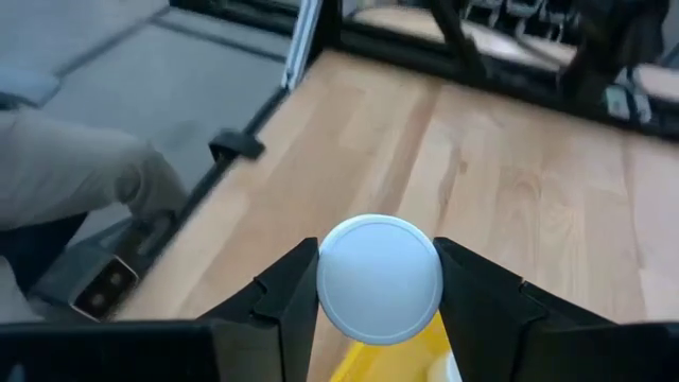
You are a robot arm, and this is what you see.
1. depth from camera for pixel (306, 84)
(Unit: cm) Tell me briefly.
I'd say 46.9 cm.
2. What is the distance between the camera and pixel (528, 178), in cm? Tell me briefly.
About 38.8 cm from the camera.
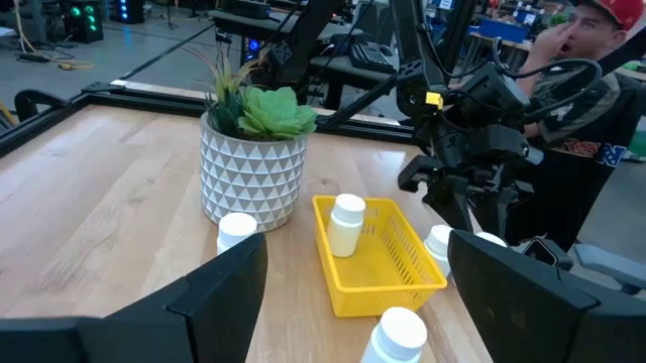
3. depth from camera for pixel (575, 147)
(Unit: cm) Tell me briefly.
I'd say 110.2 cm.
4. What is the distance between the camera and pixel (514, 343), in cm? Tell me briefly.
About 7.5 cm from the camera.
